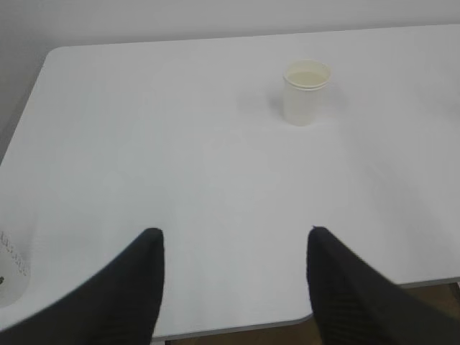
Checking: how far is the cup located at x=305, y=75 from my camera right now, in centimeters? 56.5cm
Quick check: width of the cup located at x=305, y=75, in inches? 2.3in
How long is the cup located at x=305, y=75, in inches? 4.1in
